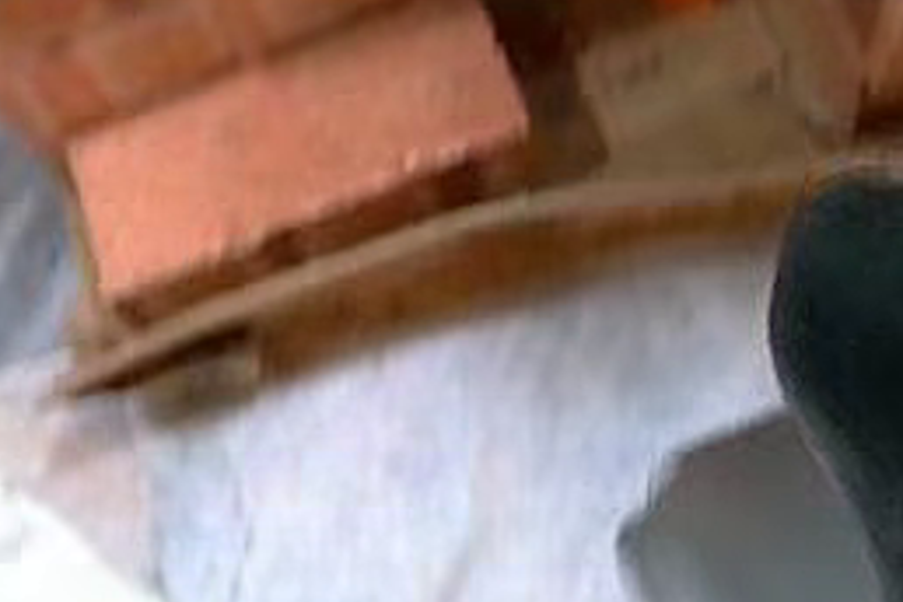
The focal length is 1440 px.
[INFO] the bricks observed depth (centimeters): 64.0
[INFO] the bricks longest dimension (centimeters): 20.3
